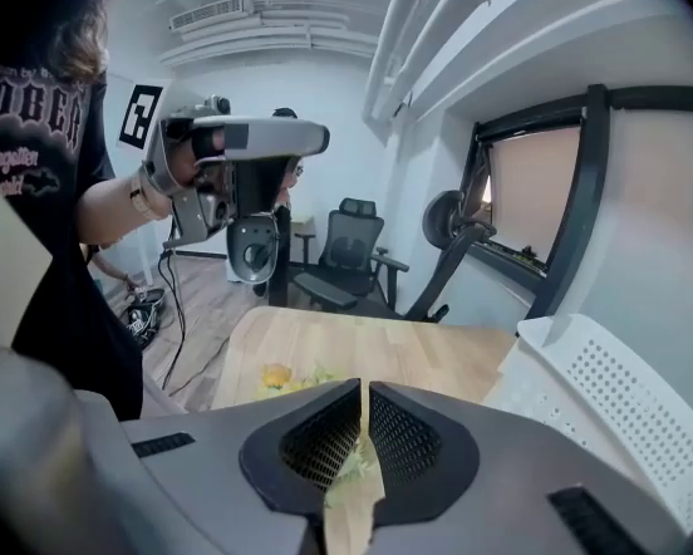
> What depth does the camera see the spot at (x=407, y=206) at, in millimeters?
1583
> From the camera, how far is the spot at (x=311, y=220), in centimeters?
226.3
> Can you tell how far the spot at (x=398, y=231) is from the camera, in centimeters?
173.6
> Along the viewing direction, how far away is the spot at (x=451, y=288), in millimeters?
1348
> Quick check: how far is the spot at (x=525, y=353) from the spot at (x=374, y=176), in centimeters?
235.8
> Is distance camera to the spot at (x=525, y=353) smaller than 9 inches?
yep
